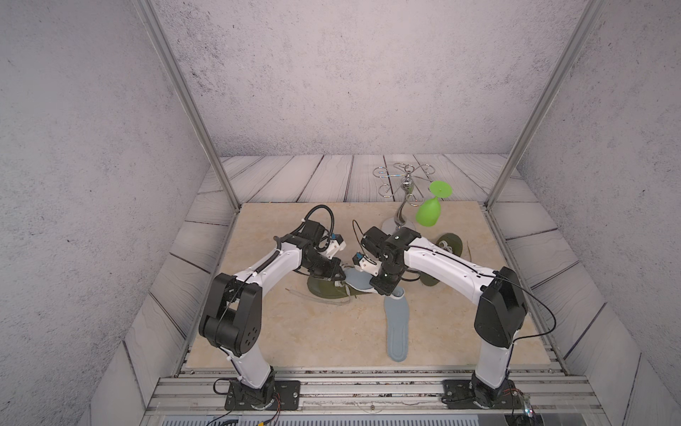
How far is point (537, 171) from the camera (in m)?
0.963
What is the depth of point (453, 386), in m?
0.753
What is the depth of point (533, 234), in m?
0.988
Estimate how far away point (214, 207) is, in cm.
108.4
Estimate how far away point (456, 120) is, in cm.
97.3
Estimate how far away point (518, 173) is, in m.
1.072
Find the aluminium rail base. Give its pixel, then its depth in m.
(401, 391), 0.757 m
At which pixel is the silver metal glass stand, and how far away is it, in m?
(409, 175), 0.901 m
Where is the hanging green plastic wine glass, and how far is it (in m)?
(427, 212), 0.968 m
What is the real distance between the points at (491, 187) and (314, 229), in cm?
88.2
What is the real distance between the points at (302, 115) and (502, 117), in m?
0.720
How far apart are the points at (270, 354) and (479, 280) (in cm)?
65.7
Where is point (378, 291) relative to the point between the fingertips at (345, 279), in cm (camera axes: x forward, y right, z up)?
-5.4, 10.1, -2.8
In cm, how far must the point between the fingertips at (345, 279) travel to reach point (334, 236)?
14.4
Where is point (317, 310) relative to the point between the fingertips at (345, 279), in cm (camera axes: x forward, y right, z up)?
4.2, -9.6, -11.4
